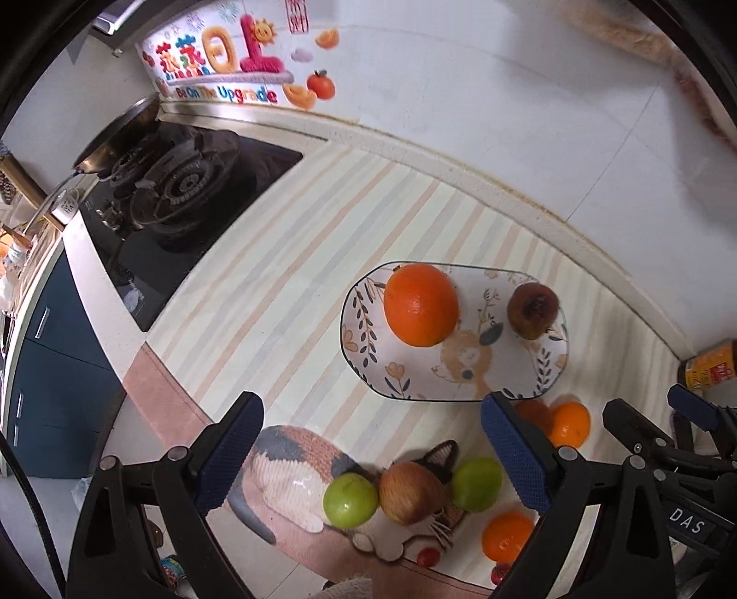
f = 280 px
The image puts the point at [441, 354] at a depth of 31 cm.
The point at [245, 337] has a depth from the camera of 33 cm.
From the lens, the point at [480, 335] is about 32 cm away.
